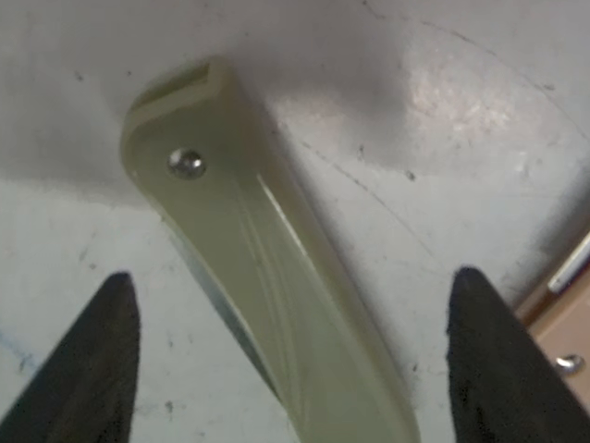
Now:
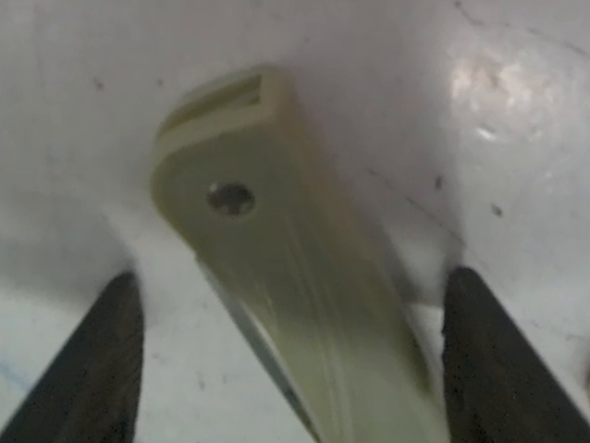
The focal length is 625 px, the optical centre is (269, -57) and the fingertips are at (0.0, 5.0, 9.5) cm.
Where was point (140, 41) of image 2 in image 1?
[112, 38]
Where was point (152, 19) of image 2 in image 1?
[121, 20]
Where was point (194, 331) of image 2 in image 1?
[162, 294]
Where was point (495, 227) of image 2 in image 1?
[410, 189]
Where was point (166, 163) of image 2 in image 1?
[133, 136]
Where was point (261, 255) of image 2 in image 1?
[213, 211]
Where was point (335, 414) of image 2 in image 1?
[282, 354]
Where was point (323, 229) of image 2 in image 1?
[262, 189]
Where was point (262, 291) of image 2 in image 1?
[216, 244]
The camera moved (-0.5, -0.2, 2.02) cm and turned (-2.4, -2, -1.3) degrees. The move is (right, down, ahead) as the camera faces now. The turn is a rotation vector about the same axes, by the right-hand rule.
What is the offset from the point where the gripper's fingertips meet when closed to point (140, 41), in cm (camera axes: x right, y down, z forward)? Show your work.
In image 1: (112, 38)
Lens distortion: small
With the camera's turn undone = (112, 38) rotated by (2.4, 2, 1.3) degrees = (134, 7)
Disparity in y = 7 - 41 = -34 px
Pixels from centre = 7 - (-57) = 64 px
Depth = (focal length * move down - pixels from centre * move ahead) / disparity = (625 * (-0.2) - 64 * 2.02) / (-34) = (-125 - 129.28) / (-34) = -254.28 / (-34) = 7.5 cm
Right of the camera = (x - centre x) * depth / focal length = (140 - 269) * 7.5 / 625 = -1.5 cm
Down from the camera = (y - centre y) * depth / focal length = (41 - (-57)) * 7.5 / 625 = 1.2 cm
Offset = (right, down, depth) - fingertips = (-1.5, 1.2, 7.5) - (0.0, 5.0, 9.5) = (-1.5, -3.8, -2.0) cm
Is that point where the fingertips would close? no
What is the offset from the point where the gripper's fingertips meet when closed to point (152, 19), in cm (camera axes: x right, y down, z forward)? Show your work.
In image 1: (121, 20)
Lens distortion: small
With the camera's turn undone = (121, 20) rotated by (2.4, 2, 1.3) degrees = (143, -10)
Disparity in y = -10 - 19 = -29 px
Pixels from centre = -10 - (-57) = 47 px
Depth = (focal length * move down - pixels from centre * move ahead) / disparity = (625 * (-0.2) - 47 * 2.02) / (-29) = (-125 - 94.94) / (-29) = -219.94 / (-29) = 7.6 cm
Right of the camera = (x - centre x) * depth / focal length = (152 - 269) * 7.6 / 625 = -1.4 cm
Down from the camera = (y - centre y) * depth / focal length = (19 - (-57)) * 7.6 / 625 = 0.9 cm
Offset = (right, down, depth) - fingertips = (-1.4, 0.9, 7.6) - (0.0, 5.0, 9.5) = (-1.4, -4.1, -1.9) cm
Is that point where the fingertips would close? no
